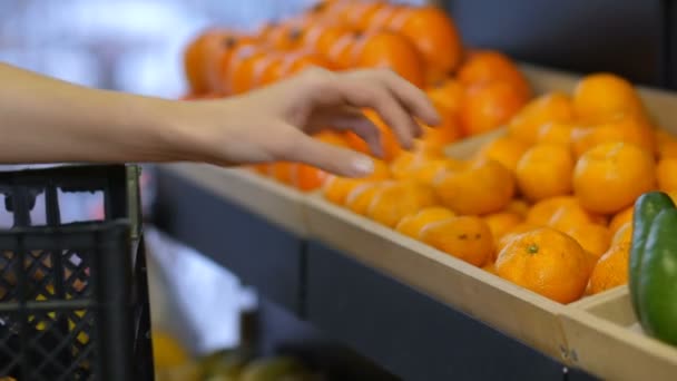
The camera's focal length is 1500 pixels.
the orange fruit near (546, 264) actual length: 2.6 in
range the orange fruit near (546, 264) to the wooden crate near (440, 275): 3.5 in
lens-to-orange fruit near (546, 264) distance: 43.6 in
